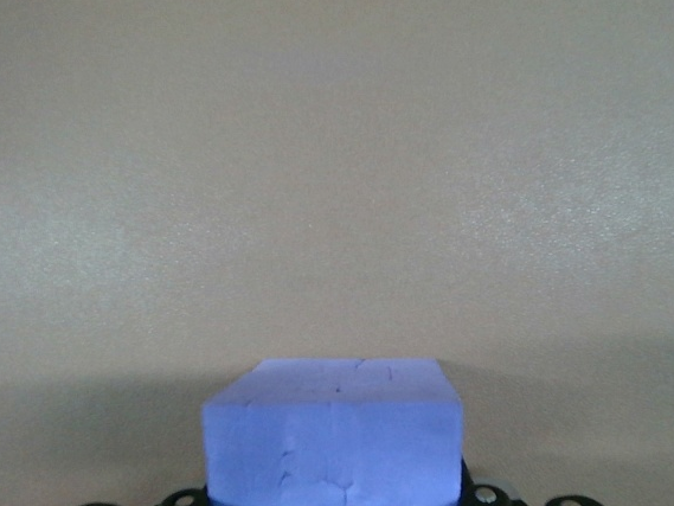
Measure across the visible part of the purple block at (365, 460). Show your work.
Physical size: about 5.7 cm
Edge pixels: (206, 460), (460, 460)
Size in the image = 460 - 206 = 254 px
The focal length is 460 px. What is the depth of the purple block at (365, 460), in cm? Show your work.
Depth = focal length * physical size / size in the image = 460 * 5.7 / 254 = 10.3 cm
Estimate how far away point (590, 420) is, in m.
0.163
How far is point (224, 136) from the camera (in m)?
0.175
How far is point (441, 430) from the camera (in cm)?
10.1
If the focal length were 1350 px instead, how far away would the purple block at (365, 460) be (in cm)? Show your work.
Depth = focal length * physical size / size in the image = 1350 * 5.7 / 254 = 30.3 cm
